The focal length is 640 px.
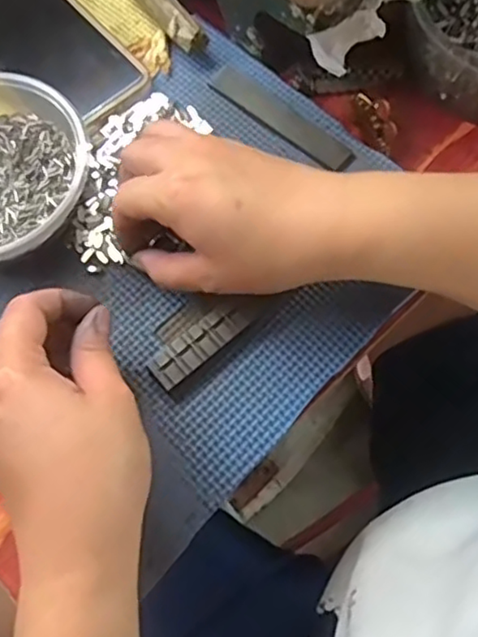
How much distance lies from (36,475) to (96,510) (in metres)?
0.026

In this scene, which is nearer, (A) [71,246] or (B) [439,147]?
(A) [71,246]

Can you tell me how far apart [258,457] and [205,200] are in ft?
0.434

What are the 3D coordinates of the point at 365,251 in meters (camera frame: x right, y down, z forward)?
(0.057, -0.031, 0.292)

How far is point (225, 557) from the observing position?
0.466 metres

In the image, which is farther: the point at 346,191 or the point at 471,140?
the point at 471,140

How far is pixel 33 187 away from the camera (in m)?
0.344

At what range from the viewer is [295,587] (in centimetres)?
47.3

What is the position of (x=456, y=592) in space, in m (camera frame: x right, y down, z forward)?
(0.103, 0.130, 0.312)

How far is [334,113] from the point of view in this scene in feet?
1.306

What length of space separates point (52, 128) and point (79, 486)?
21.6cm

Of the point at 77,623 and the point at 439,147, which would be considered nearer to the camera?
the point at 77,623

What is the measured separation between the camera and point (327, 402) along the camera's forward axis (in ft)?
3.612

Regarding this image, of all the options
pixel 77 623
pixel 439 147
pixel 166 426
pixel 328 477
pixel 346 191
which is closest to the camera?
pixel 77 623

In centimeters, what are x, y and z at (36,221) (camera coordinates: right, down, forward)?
(-10.9, -5.3, 33.7)

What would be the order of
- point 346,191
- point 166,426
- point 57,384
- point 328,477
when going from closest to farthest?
1. point 57,384
2. point 346,191
3. point 166,426
4. point 328,477

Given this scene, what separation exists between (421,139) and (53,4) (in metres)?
0.255

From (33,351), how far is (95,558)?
8.6cm

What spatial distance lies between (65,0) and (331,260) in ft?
0.884

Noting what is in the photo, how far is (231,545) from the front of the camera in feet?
1.584

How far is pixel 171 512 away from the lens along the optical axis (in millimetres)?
307

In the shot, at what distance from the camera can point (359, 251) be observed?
11.50 inches

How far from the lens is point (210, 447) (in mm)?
322
